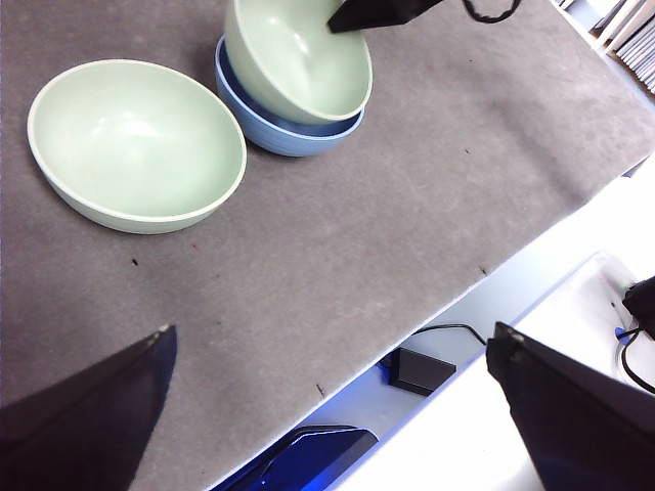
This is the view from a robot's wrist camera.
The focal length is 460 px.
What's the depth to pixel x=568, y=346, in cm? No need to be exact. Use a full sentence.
Pixel x=568, y=346 lies at roughly 46 cm from the camera.
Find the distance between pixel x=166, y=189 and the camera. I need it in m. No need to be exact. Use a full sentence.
Seen from the camera, pixel x=166, y=189 lies at a depth of 0.36 m.
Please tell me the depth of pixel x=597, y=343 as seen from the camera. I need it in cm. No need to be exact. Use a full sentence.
Looking through the camera, pixel x=597, y=343 is about 48 cm away.
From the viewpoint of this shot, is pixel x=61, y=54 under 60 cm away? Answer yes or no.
yes
